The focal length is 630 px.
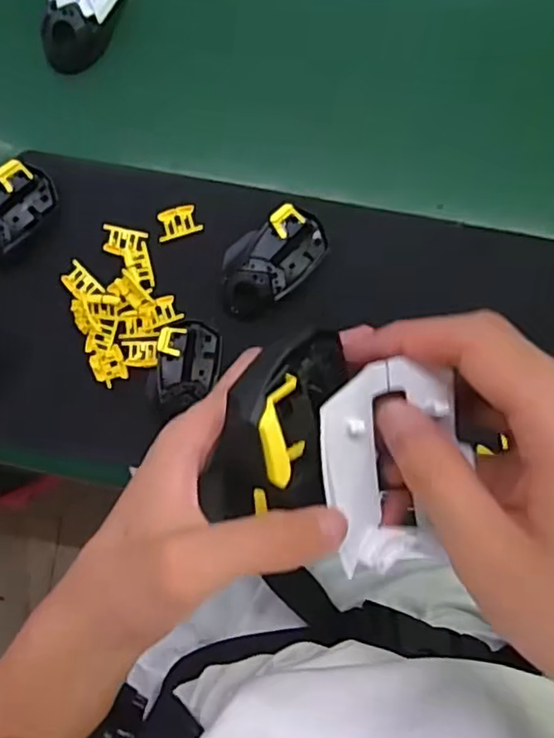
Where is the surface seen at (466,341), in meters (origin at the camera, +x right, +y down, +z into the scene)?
(0.059, -0.007, 0.218)

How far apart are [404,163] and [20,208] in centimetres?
39.9

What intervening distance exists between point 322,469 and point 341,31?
2.084 ft

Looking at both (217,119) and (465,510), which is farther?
(217,119)

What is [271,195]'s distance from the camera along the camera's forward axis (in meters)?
0.659

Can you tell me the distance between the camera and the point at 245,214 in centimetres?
65.3

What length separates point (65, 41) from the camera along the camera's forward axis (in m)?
0.651

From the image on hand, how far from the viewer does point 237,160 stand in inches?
29.60

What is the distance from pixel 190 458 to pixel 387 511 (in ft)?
0.268

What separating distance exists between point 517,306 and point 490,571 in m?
0.522

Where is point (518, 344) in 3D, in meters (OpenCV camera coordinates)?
(0.074, -0.006, 0.213)

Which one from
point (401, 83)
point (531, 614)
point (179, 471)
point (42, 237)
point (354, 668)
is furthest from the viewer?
point (401, 83)

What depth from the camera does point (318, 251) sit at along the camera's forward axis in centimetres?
64.3

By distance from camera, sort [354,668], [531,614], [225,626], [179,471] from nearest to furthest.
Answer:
1. [531,614]
2. [179,471]
3. [354,668]
4. [225,626]

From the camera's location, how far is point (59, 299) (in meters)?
0.648

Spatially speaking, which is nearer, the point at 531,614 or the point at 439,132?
the point at 531,614

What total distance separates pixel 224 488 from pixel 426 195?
1.773 feet

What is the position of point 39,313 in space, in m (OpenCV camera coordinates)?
(-0.256, -0.057, 0.654)

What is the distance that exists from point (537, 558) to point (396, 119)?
0.607 m

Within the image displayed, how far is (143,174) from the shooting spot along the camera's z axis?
0.649 meters

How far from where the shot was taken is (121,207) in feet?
2.133

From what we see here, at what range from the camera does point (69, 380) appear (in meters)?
0.663
